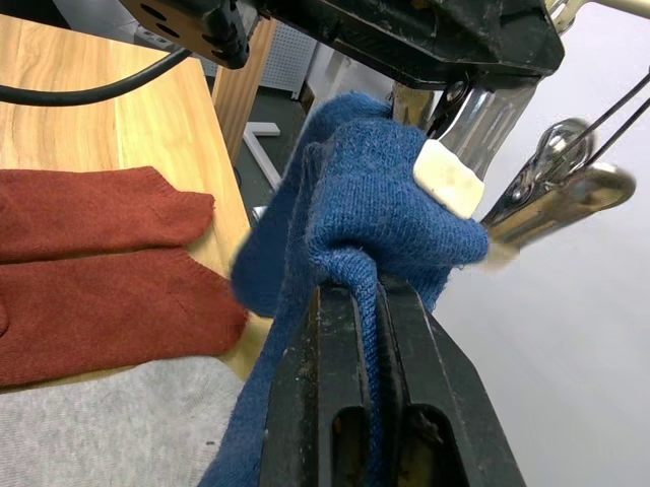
The spot at (23, 332) appears at a camera distance of 8.7 in.
The distance between the lens and the blue sock at (366, 218) is 3.4 in.
The camera sees the spot at (45, 396) at a depth of 8.1 in.
